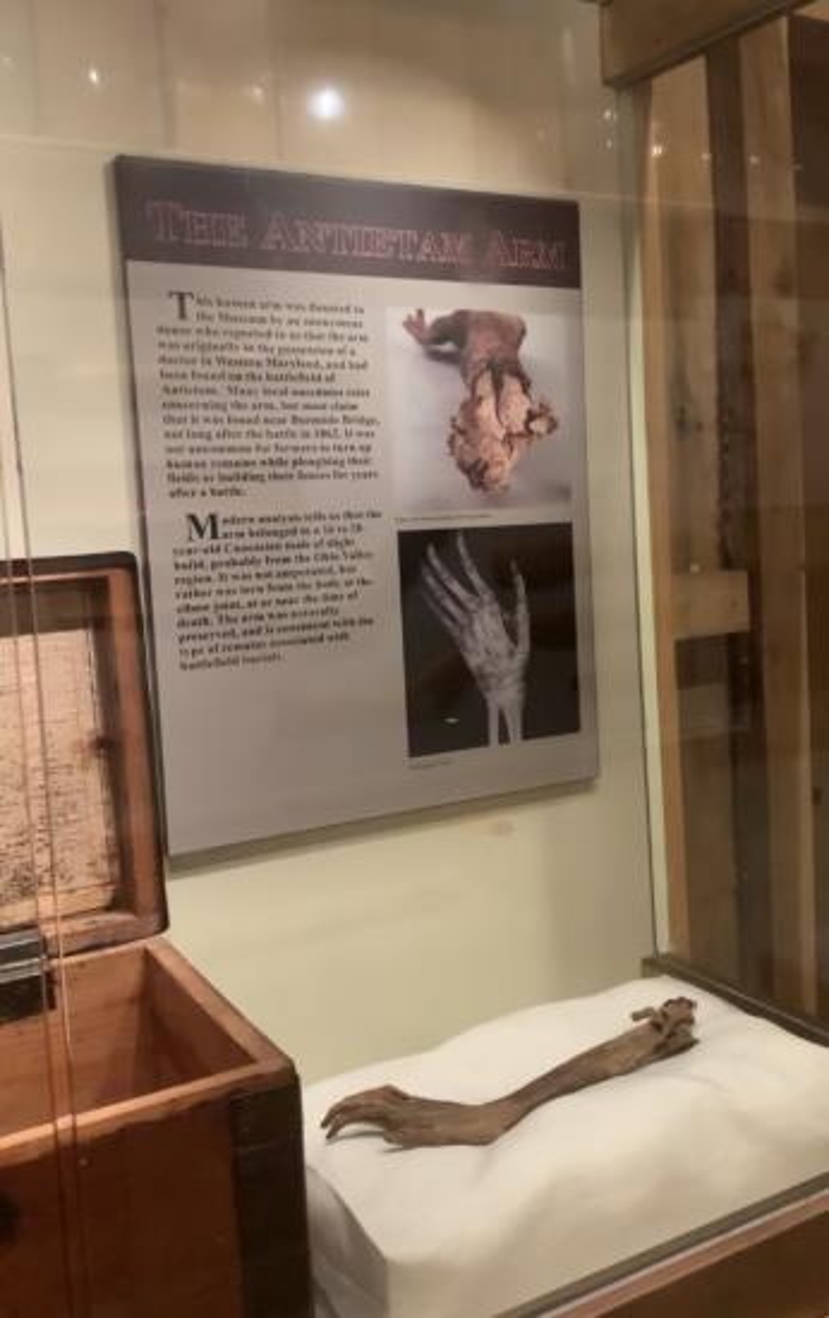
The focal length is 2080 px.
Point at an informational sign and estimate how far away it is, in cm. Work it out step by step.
Pixel: (355, 494)
Edges: (327, 178), (384, 811)
Apparent size = √((384 - 327)² + (811 - 178)²) = 636 px
Real size ≈ 69.0 cm
Distance from the camera = focal length × real size / apparent size = 2080 × 69.0 / 636 = 225.7 cm
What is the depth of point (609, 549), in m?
2.484
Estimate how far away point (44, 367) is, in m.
2.038
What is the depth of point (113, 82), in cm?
207.1
